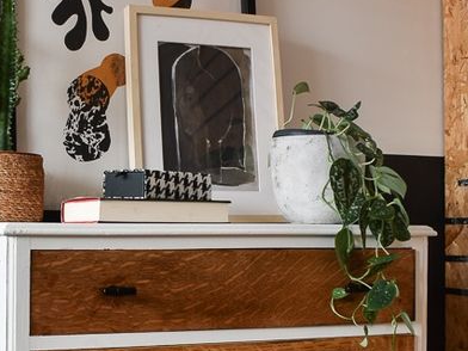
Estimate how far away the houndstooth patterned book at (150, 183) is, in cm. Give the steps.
Edges: (102, 184), (212, 186)
Real size ≈ 20.2 cm
Size in the image = sqrt((212 - 102)^2 + (186 - 184)^2) = 110 px
Focal length ≈ 1000 px
Distance from the camera = focal length * real size / size in the image = 1000 * 20.2 / 110 = 183.6 cm
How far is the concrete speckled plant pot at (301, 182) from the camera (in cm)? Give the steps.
Edges: (298, 128), (307, 224)
Real size ≈ 18.1 cm
Size in the image = sqrt((307 - 298)^2 + (224 - 128)^2) = 96 px
Distance from the camera = focal length * real size / size in the image = 1000 * 18.1 / 96 = 188.5 cm
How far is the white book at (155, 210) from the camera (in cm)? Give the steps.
Edges: (60, 210), (230, 210)
Real size ≈ 30.2 cm
Size in the image = 230 - 60 = 170 px
Distance from the camera = focal length * real size / size in the image = 1000 * 30.2 / 170 = 177.6 cm
